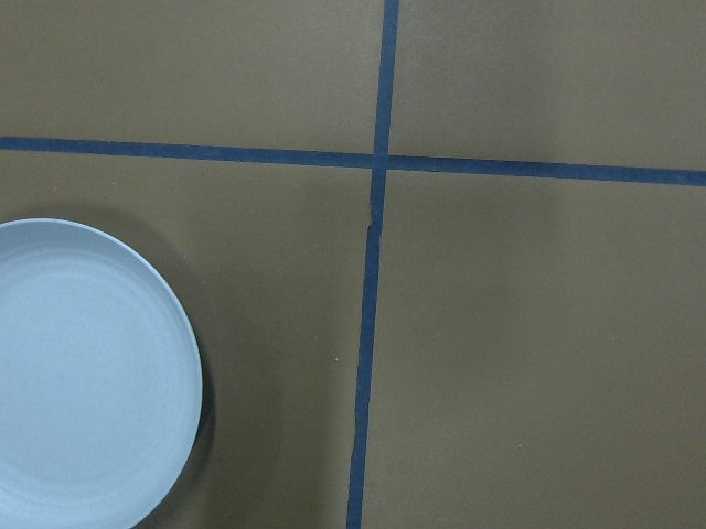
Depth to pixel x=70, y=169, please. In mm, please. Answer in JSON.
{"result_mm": 381}
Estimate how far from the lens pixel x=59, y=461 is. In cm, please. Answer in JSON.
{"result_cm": 37.3}
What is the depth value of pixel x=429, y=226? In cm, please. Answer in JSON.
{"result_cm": 35.9}
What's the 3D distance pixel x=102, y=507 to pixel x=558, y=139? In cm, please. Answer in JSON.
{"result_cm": 41.4}
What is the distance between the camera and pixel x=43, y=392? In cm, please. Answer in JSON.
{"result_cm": 37.5}
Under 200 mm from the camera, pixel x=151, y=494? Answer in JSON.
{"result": false}
